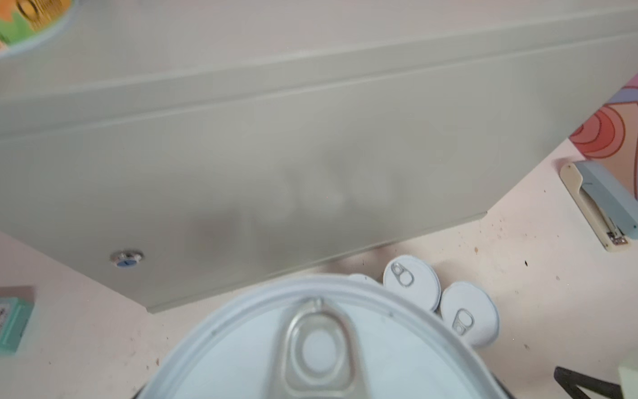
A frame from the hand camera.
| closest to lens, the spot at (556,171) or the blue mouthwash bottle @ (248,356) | can't see any blue mouthwash bottle |
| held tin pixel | (316,387) |
